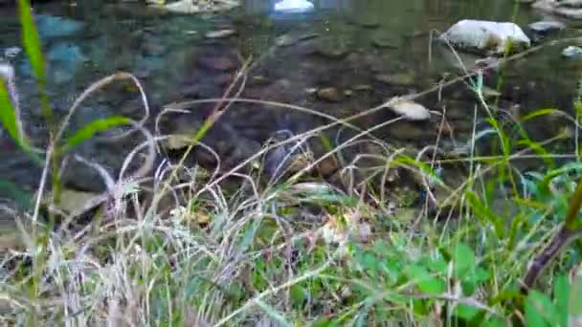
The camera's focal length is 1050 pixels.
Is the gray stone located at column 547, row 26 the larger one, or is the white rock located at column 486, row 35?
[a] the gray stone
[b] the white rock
b
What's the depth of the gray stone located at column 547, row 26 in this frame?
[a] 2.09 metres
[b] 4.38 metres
b
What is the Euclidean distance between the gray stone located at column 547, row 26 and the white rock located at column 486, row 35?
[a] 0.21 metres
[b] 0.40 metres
b
